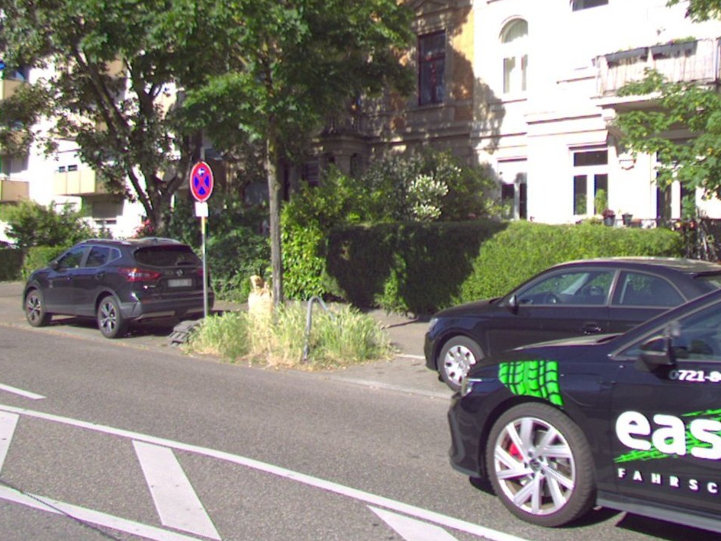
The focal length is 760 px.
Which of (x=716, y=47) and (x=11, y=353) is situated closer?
(x=11, y=353)

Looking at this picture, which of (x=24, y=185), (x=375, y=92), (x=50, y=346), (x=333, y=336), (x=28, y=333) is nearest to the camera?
(x=333, y=336)

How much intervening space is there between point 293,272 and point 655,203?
853 centimetres

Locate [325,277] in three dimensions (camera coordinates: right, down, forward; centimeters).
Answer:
(-72, 13, 1592)

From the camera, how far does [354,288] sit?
15.4 metres

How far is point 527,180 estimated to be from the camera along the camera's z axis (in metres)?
21.6

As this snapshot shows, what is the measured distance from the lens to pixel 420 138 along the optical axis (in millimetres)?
23618

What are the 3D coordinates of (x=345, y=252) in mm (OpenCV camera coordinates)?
(-291, -366, 15350)

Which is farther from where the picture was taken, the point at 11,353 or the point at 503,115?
the point at 503,115

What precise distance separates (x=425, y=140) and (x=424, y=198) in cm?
574

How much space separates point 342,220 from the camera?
55.1ft

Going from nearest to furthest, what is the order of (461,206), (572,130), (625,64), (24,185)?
(625,64) < (572,130) < (461,206) < (24,185)

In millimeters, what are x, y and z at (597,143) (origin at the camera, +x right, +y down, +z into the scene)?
(5801, -3008, 18282)

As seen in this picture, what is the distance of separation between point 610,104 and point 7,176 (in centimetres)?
3964

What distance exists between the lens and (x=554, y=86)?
19009mm

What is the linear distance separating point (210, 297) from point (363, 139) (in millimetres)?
12796

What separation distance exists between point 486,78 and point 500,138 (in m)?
1.85

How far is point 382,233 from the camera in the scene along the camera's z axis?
1482cm

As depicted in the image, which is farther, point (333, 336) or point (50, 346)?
point (50, 346)

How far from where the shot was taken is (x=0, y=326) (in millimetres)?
15234

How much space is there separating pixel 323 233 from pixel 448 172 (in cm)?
390

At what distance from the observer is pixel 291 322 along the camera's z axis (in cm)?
1064

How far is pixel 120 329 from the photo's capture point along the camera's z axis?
1254 centimetres
